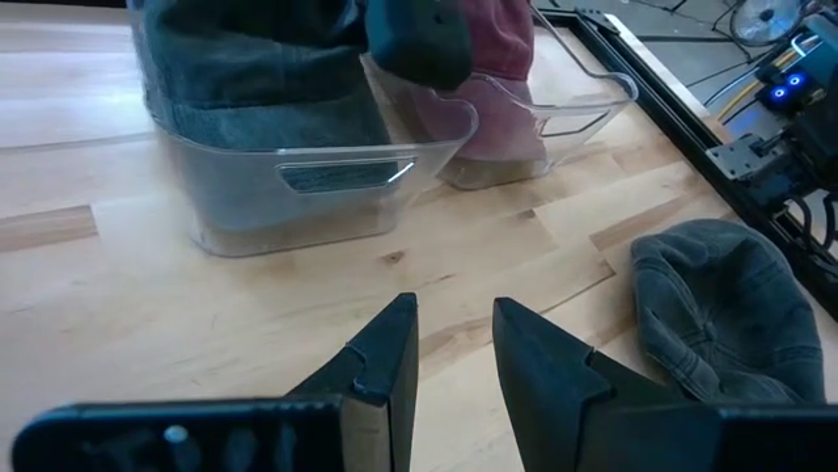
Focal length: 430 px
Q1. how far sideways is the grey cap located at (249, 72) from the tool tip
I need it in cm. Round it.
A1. My estimate is 12 centimetres left.

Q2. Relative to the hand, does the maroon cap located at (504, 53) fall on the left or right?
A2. Going by the photo, right.

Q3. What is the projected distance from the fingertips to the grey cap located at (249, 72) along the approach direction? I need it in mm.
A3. About 195 millimetres along the axis.

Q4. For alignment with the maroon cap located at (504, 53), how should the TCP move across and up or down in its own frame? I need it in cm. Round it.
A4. It's 6 centimetres right and 8 centimetres up in the gripper's frame.

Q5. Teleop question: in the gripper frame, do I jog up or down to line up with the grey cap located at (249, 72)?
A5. In the gripper's frame, pointing straight at the grey cap located at (249, 72) requires the gripper to move up.

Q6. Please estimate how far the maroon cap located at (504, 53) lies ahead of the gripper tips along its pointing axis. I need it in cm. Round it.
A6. Around 29 centimetres forward.

